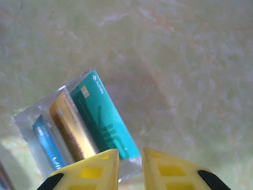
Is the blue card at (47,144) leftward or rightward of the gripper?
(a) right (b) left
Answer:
(b) left
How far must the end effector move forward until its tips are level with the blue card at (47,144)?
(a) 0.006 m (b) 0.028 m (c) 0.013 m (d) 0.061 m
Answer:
(d) 0.061 m
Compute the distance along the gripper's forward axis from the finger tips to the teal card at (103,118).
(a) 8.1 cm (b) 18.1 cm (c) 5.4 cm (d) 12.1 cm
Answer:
(c) 5.4 cm
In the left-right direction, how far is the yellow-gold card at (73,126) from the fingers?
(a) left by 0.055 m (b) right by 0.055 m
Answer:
(a) left by 0.055 m
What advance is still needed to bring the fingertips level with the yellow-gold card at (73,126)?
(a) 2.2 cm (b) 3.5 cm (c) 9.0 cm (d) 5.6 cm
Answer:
(d) 5.6 cm
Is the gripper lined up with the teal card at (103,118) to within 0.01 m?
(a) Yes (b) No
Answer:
(b) No
